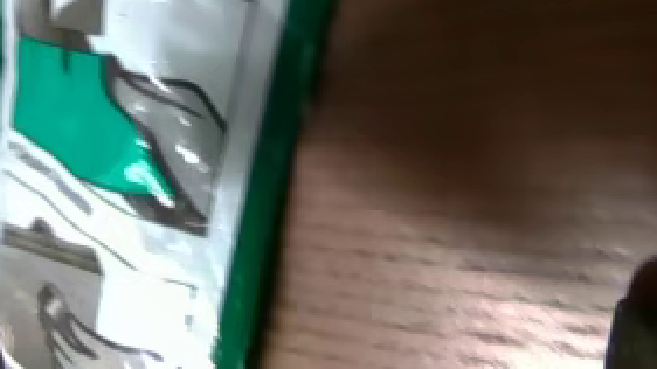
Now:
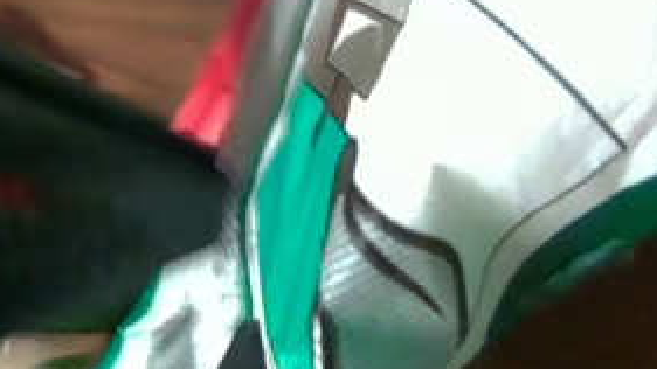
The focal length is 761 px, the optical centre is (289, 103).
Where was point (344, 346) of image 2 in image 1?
moved
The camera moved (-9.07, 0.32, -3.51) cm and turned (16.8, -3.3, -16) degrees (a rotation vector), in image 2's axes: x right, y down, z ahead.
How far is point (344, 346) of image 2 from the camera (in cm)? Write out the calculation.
In image 1: it moved, so can't triangulate
Depth ≈ 8.1 cm
